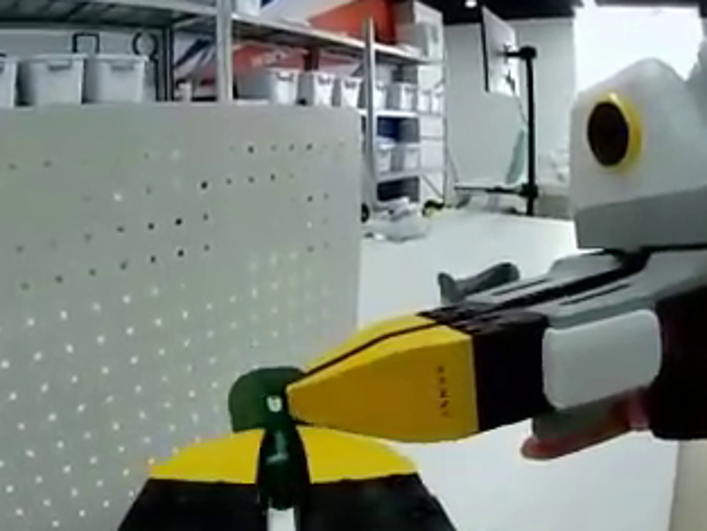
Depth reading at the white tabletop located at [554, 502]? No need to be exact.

0.42 m

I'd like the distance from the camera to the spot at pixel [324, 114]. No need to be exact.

0.47 m

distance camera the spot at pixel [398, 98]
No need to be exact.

4.06 m

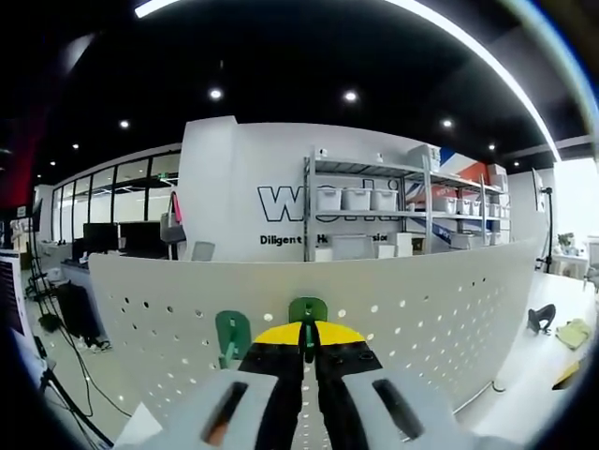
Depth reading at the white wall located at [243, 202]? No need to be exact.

2.46 m

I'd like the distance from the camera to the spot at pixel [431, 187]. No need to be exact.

2.82 m

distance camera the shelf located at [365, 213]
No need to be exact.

2.06 m

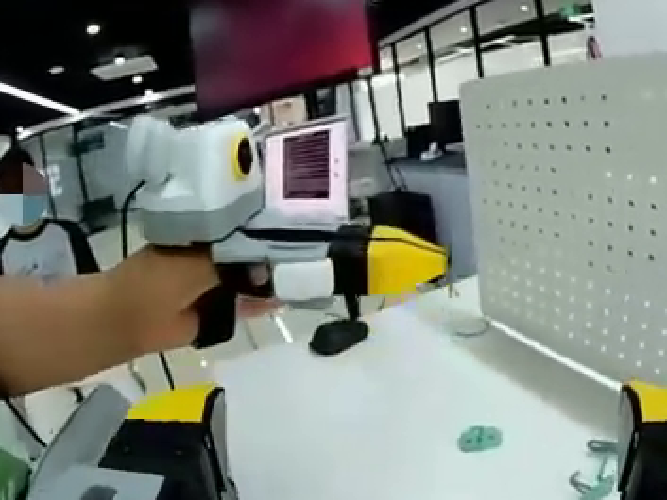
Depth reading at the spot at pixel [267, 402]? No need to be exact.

0.52 m

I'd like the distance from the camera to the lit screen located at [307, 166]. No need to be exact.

0.94 m

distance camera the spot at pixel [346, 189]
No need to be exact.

0.86 m

